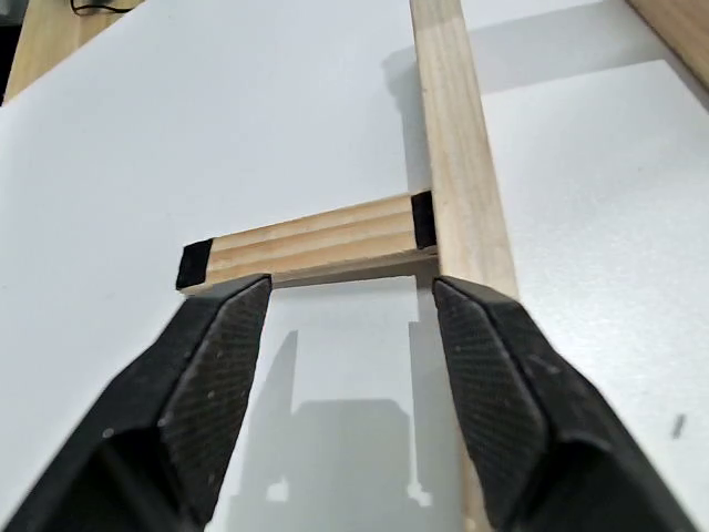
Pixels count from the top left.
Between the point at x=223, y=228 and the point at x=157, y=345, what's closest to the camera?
the point at x=157, y=345
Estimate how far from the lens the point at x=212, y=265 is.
Estimated at 14.9 cm.
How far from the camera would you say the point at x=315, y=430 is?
Depth: 12.7 cm.
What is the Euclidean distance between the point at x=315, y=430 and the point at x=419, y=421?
Estimated: 3.9 cm.
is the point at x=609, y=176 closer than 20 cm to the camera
yes
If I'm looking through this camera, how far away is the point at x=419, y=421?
Roughly 11.7 cm.
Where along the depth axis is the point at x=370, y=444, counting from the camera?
The depth is 12.0 cm.
